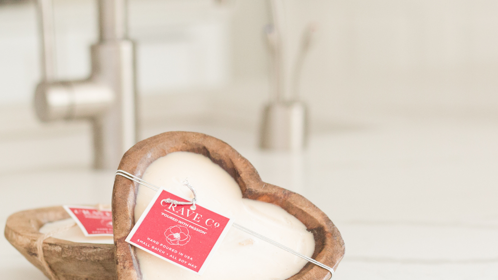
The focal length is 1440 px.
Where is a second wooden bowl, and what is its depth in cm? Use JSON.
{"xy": [62, 253], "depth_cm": 94.6}
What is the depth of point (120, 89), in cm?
148.1
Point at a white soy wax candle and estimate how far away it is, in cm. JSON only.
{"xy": [236, 244], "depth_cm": 90.4}
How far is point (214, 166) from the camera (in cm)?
94.8
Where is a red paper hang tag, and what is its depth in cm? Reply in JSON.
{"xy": [179, 231], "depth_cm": 89.5}
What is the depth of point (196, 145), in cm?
94.7
